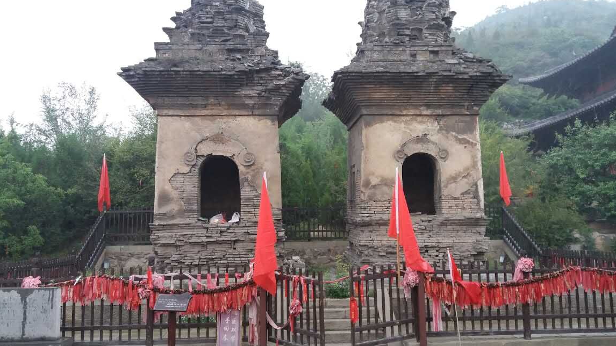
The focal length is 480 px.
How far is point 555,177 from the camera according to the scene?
16915mm

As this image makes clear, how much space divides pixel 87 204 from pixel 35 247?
262 centimetres

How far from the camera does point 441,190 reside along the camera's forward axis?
10922mm

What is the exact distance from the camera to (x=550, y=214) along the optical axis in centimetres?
1459

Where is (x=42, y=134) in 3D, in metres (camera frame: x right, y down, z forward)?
(-15.10, -2.22, 27.82)

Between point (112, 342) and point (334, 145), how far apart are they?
16.1m

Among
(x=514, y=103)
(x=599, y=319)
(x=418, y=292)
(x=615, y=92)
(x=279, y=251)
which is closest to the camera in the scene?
(x=418, y=292)

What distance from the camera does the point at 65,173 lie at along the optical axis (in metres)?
19.4

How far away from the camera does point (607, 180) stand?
52.3ft

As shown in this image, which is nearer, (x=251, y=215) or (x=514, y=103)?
(x=251, y=215)

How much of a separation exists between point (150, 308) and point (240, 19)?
7038 millimetres

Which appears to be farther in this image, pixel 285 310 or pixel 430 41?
pixel 430 41

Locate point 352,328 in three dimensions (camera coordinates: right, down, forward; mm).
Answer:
(624, 2177, 6793)

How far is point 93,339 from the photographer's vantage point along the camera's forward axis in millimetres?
7426

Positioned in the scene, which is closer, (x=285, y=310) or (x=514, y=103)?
(x=285, y=310)

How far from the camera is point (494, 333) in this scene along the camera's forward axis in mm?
7349

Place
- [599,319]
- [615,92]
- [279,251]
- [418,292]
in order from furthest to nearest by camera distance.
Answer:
1. [615,92]
2. [279,251]
3. [599,319]
4. [418,292]

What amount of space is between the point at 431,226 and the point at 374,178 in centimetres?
166

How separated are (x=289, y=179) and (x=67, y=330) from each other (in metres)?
11.4

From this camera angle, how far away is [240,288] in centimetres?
695

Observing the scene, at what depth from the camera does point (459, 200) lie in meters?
10.9

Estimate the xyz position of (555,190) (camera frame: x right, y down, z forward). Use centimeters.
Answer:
(867, 61, 1681)

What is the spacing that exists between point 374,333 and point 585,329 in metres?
3.24
